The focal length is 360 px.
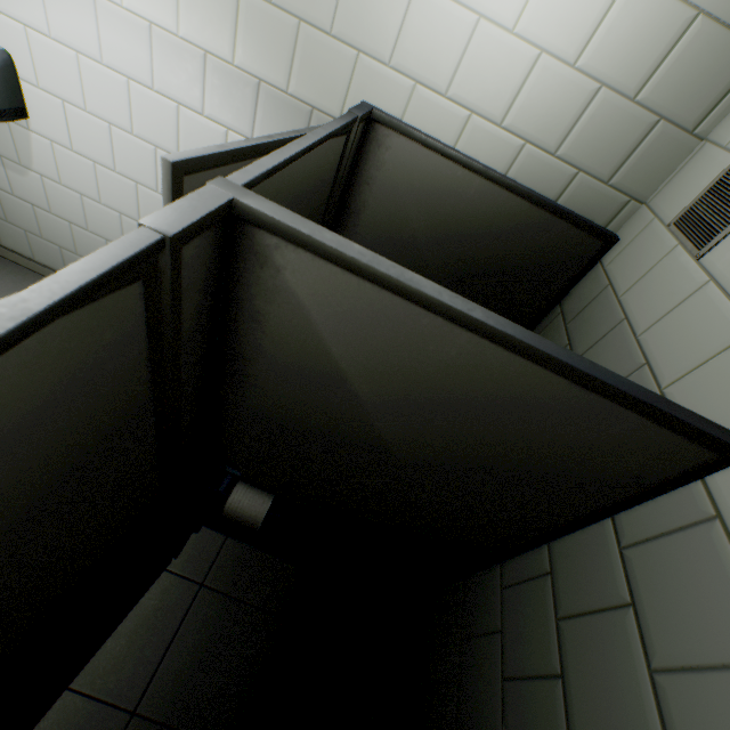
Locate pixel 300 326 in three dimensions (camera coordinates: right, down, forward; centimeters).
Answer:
(-15, -9, 83)

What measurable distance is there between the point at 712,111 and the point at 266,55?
1689 millimetres

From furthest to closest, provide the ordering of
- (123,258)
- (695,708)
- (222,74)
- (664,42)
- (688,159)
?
(222,74) → (688,159) → (664,42) → (695,708) → (123,258)

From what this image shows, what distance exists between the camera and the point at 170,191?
763 millimetres

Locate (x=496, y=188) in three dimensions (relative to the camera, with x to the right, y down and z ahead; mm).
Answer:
(549, -735, 1521)

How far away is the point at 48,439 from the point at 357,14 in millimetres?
1686

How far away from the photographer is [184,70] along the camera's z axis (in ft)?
5.32

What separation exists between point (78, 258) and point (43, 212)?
0.31 meters

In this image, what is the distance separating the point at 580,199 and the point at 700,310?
30.3 inches

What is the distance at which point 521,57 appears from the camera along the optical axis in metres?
1.32

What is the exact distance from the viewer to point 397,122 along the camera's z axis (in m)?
1.45

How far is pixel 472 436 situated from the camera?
929 mm

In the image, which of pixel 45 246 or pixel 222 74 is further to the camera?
pixel 45 246

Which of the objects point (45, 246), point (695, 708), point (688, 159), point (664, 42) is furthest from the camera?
point (45, 246)

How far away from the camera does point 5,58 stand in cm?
175

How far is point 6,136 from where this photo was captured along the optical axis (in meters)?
2.06

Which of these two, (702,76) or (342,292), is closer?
(342,292)

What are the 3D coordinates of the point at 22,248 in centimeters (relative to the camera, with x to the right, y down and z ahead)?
(-247, -84, 263)

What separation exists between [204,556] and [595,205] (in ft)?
8.39

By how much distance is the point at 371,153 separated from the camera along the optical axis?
5.10 feet

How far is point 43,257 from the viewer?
2.63m

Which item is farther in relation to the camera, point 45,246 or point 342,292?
point 45,246

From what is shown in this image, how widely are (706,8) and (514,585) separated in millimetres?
1940
